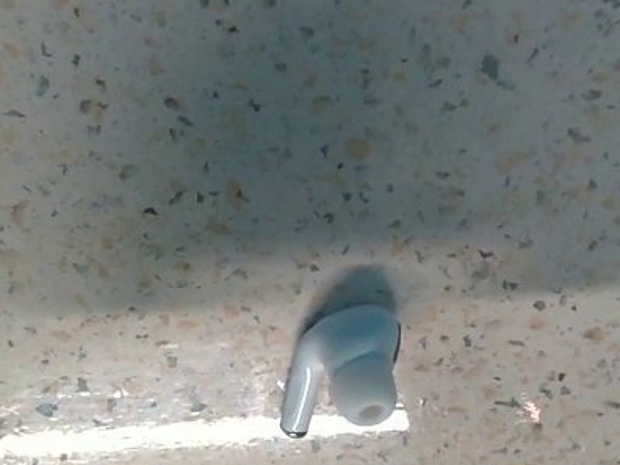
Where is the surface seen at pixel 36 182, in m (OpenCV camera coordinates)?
(-0.051, -0.009, 0.114)

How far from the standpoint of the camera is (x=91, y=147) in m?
0.11

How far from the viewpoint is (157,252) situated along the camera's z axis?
118mm

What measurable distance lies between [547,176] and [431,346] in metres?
0.04

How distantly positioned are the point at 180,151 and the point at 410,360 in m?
0.06

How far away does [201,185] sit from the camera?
115mm

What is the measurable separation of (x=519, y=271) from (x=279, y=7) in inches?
2.62

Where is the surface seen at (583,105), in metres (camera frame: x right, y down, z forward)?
(0.049, -0.023, 0.112)

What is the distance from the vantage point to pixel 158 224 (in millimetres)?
116

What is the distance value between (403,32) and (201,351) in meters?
0.07

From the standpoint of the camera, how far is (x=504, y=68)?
11.0 centimetres

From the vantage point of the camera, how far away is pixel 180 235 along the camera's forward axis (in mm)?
117

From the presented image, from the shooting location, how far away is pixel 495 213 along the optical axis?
117 mm

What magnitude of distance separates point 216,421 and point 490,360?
5.9 centimetres

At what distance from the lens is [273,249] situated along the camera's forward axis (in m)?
0.12

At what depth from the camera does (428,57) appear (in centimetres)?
10.9

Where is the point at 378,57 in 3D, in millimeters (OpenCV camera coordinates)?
(12, -31, 109)

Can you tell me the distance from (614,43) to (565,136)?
18 mm
